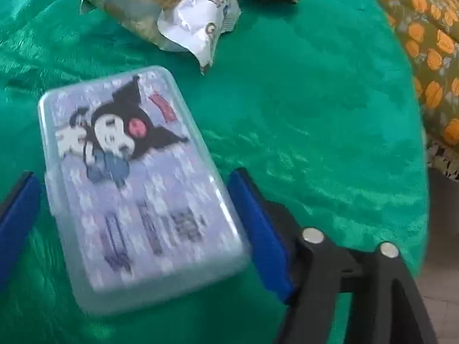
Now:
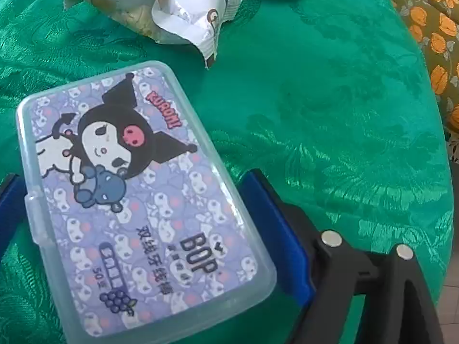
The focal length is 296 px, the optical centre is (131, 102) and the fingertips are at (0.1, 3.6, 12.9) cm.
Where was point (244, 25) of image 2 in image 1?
[241, 36]
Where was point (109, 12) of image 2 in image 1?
[119, 19]
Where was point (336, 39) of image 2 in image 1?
[327, 51]
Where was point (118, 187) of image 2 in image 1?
[123, 168]
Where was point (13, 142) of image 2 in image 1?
[32, 128]
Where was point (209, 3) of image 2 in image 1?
[207, 17]
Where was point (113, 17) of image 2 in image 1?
[122, 23]
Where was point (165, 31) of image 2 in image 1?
[168, 39]
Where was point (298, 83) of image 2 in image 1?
[285, 92]
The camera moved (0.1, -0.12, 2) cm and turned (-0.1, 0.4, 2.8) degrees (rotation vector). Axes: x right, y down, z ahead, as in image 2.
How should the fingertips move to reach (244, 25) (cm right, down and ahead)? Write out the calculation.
Same point in image 1: (241, 36)
Lens distortion: too large to triangulate
Depth ≈ 17.7 cm
Right of the camera ≈ 7.3 cm
Down from the camera ≈ -5.0 cm
From the fingertips = (right, down, depth) - fingertips = (7.3, -5.0, 17.7) - (0.1, 3.6, 12.9) = (7.2, -8.6, 4.8) cm
Between the fingers? no
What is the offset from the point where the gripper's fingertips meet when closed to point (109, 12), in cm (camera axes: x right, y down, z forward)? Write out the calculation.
Same point in image 1: (119, 19)
Lens distortion: small
Without the rotation = (119, 19) rotated by (0.1, -0.4, -2.8) degrees = (113, 19)
Shift in y = 19 - 12 = 7 px, too small to triangulate
Depth ≈ 15.1 cm
Right of the camera ≈ -1.2 cm
Down from the camera ≈ -4.8 cm
From the fingertips = (right, down, depth) - fingertips = (-1.2, -4.8, 15.1) - (0.1, 3.6, 12.9) = (-1.3, -8.4, 2.2) cm
Between the fingers? no
